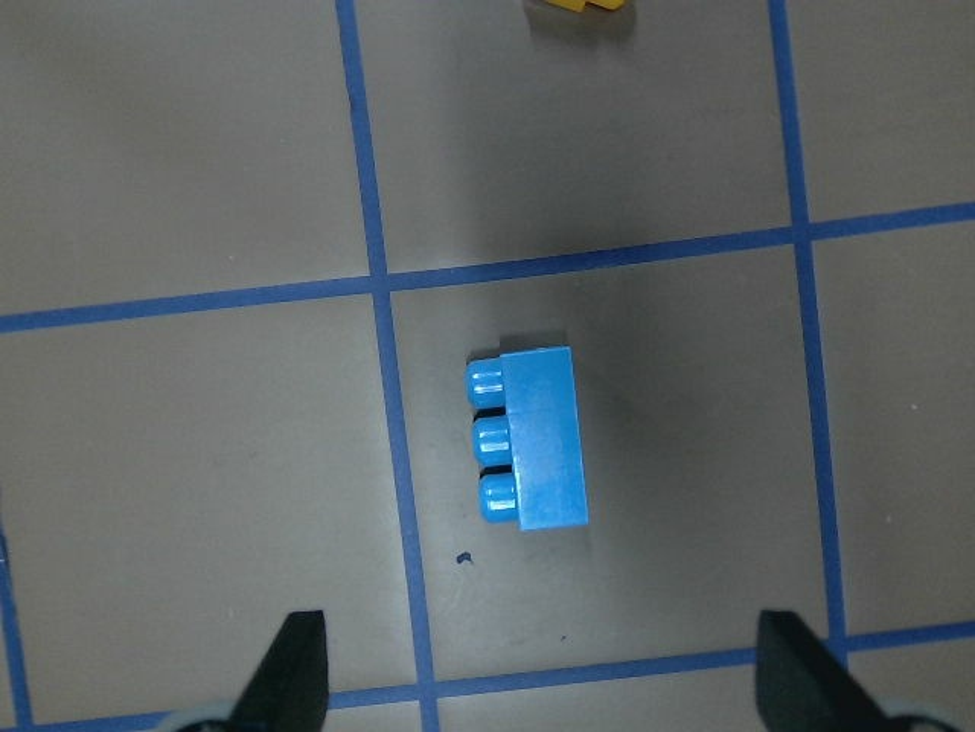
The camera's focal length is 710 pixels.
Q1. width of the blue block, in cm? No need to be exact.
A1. Approximately 6 cm.

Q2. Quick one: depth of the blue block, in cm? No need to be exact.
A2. Roughly 37 cm from the viewpoint.

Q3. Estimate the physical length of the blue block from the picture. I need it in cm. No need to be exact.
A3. Around 9 cm, longest side.

